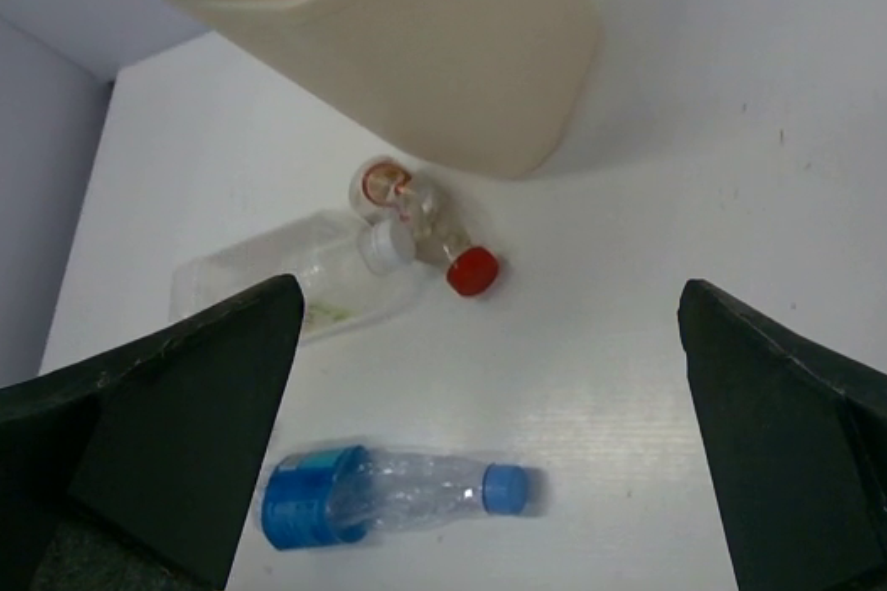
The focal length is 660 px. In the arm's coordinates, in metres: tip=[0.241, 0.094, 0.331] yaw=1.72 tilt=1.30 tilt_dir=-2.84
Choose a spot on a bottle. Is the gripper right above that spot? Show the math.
Bottle: pixel (326, 497)
Where the gripper would land: (745, 416)
Error right in the image ≈ -0.283 m
Error up in the image ≈ -0.051 m
Image right, in the arm's axes = (cos(yaw), sin(yaw)) = (cos(1.72), sin(1.72)) = (-0.149, 0.989)
Image up, in the arm's axes = (-sin(yaw), cos(yaw)) = (-0.989, -0.149)
Move = error right × image right + error up × image up = -0.283 × (-0.149, 0.989) + (-0.051) × (-0.989, -0.149) = (0.093, -0.272) m
New position = tip + move = (0.241, 0.094) + (0.093, -0.272) = (0.334, -0.178) m
Distance to move = √(0.093² + (-0.272)²) = 0.287 m
Lined up (within 0.02 m)? 0.287 ≥ 0.02, so no
